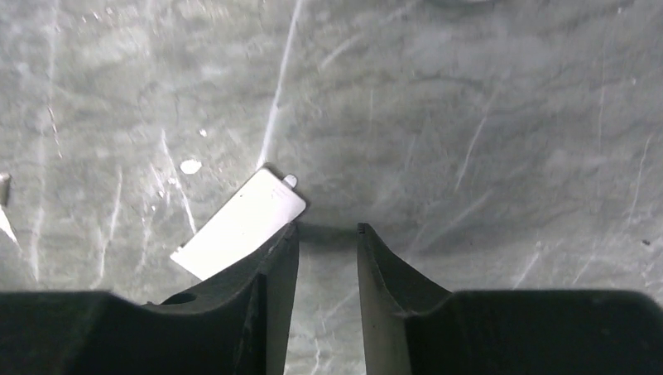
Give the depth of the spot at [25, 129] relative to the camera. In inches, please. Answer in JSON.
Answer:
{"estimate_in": 5.4}
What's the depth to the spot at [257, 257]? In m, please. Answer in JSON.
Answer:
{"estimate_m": 0.102}
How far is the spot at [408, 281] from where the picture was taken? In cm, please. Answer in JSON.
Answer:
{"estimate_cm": 8.3}
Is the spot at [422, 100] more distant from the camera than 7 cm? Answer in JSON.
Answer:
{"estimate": true}
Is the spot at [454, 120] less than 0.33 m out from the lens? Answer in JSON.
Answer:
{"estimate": true}
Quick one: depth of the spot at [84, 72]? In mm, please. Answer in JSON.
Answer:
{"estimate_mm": 128}
